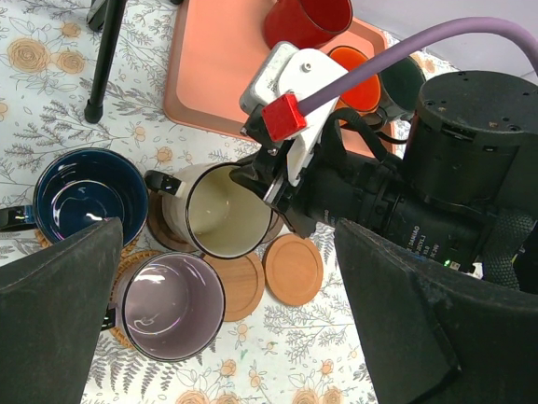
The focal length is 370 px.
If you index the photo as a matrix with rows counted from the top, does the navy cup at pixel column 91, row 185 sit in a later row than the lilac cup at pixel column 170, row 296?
No.

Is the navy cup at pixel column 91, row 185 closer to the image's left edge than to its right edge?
Yes.

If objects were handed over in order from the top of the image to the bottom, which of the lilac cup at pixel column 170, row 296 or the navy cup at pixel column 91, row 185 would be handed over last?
The lilac cup.

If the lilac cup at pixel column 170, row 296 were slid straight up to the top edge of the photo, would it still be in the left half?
Yes.

